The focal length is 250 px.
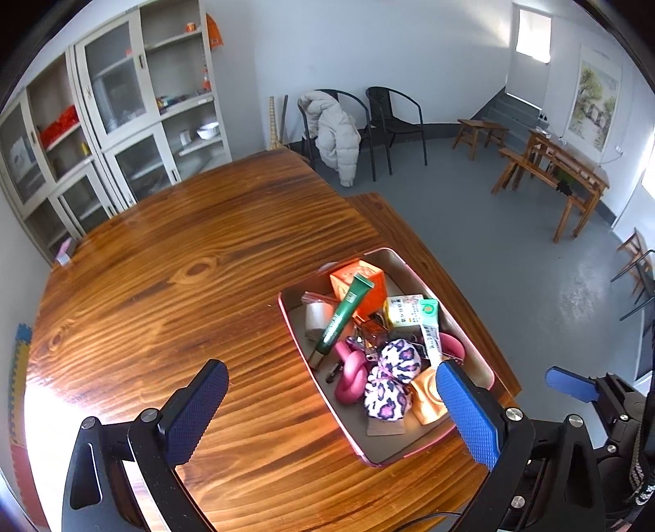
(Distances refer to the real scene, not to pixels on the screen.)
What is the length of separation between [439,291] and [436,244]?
87.5 centimetres

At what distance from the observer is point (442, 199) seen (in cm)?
181.6

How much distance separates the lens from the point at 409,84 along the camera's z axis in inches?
75.30

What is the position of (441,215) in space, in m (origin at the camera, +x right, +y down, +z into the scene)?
(0.800, -0.534, 1.682)

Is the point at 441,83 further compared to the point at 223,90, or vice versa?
the point at 441,83

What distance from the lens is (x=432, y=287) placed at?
0.76 metres

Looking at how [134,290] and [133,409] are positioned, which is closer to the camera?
[133,409]

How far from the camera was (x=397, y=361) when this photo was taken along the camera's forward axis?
246 millimetres

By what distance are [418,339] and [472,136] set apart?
3105 mm

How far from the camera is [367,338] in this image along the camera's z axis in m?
0.28

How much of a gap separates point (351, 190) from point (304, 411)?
5.994 feet

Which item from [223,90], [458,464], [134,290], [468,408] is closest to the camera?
[468,408]

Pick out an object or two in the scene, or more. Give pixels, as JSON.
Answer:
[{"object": "desk", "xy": [569, 172]}]

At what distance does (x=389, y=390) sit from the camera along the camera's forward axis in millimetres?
233

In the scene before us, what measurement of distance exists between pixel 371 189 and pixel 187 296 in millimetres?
1776

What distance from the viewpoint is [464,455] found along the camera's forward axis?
0.755 ft

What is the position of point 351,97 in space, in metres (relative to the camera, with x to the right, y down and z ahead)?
(0.161, -1.564, 1.633)

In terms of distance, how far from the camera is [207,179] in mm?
640
